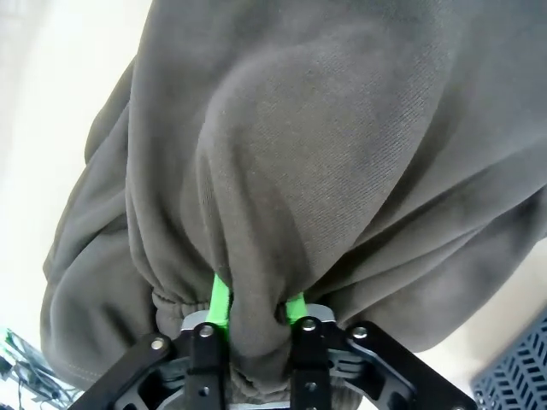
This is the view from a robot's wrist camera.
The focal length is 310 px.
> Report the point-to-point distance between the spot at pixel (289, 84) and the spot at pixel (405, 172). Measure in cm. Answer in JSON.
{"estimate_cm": 4.9}
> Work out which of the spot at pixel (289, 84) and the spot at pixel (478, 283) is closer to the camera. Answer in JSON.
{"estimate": "spot at pixel (289, 84)"}
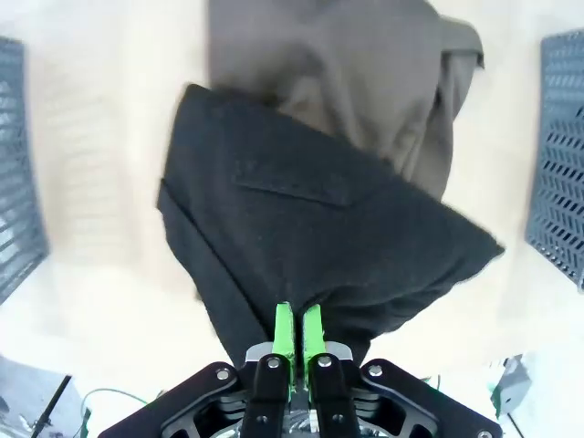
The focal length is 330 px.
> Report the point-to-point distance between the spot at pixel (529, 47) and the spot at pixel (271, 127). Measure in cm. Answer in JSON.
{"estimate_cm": 34.5}
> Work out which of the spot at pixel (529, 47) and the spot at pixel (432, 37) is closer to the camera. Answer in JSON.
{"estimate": "spot at pixel (432, 37)"}
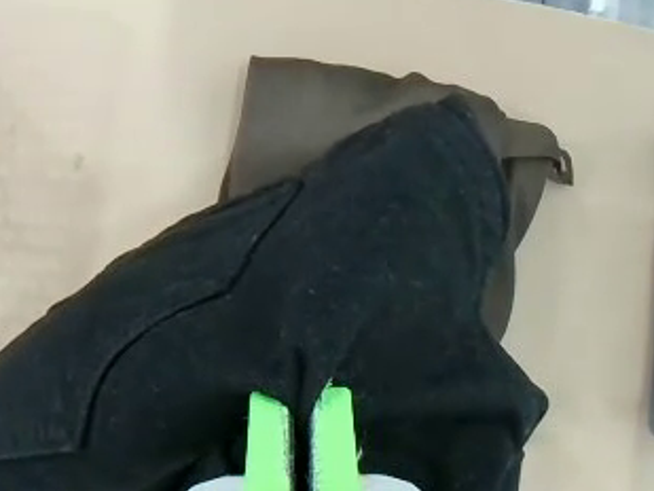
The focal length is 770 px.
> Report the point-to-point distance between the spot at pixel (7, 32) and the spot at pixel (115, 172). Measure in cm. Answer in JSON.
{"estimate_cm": 14.8}
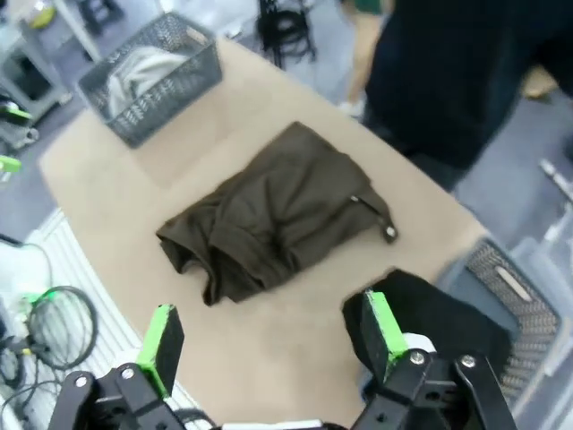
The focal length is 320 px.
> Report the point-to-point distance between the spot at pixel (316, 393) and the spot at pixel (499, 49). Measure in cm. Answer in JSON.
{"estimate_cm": 62.4}
